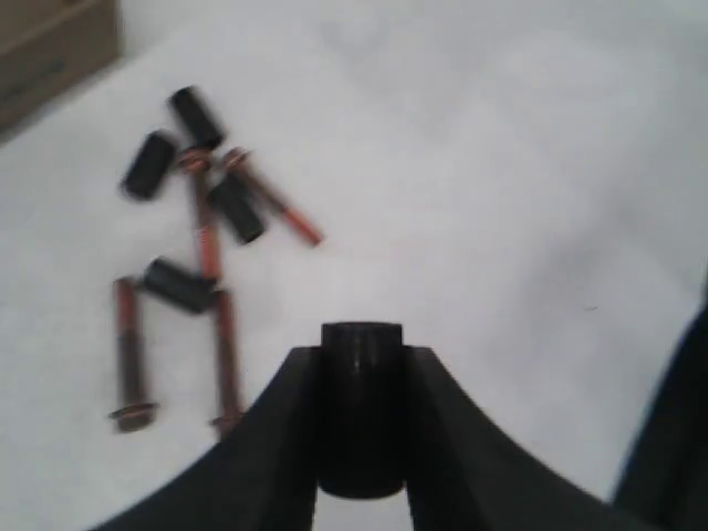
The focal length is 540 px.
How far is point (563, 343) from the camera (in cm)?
34.5
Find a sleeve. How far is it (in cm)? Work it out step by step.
Location: (363, 426)
Endpoints: (359, 499), (363, 322)
Apparent span = sqrt((363 - 359)^2 + (499 - 322)^2) = 177 px
Physical span ≈ 3.2 cm
Depth = focal length * physical span / apparent span = 540 * 3.2 / 177 = 9.8 cm
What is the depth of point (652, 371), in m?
0.360
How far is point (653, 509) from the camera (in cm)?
32.7
